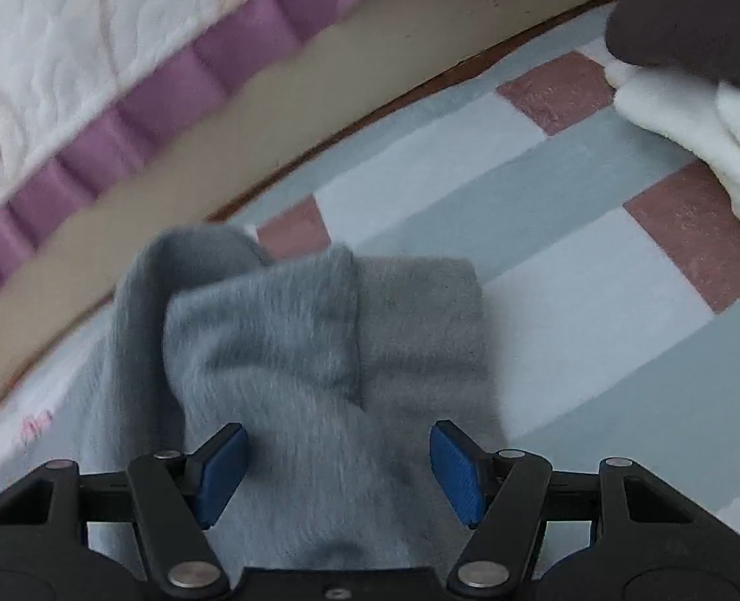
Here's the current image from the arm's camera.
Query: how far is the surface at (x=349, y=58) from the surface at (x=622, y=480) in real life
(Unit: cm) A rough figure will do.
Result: 28 centimetres
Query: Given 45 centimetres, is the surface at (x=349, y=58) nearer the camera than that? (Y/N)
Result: Y
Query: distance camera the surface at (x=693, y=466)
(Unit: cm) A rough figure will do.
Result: 13 centimetres
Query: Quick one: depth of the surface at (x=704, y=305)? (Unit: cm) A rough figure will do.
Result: 16 centimetres
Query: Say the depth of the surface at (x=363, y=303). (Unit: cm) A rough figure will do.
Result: 16 centimetres
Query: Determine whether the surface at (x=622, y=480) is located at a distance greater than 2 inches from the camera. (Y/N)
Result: Y
